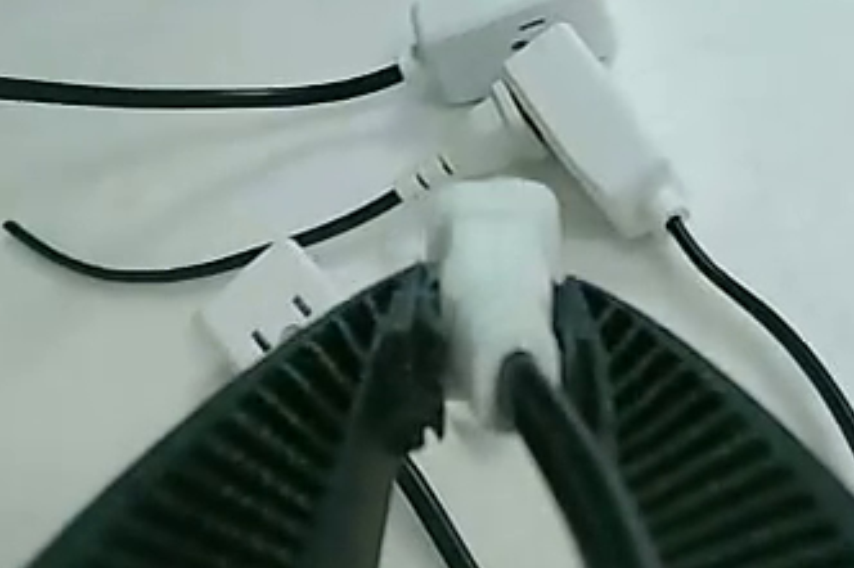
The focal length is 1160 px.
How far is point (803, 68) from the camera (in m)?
0.30
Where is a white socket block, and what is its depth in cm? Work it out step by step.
Pixel: (266, 294)
Opposite edges: (213, 338), (316, 265)
Span in the image = √((316 - 213)² + (338 - 265)²) = 126 px
True span ≈ 2.9 cm
Depth = focal length · true span / span in the image = 1160 · 2.9 / 126 = 26.7 cm
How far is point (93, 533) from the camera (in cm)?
8.8
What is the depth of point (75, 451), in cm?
28.5
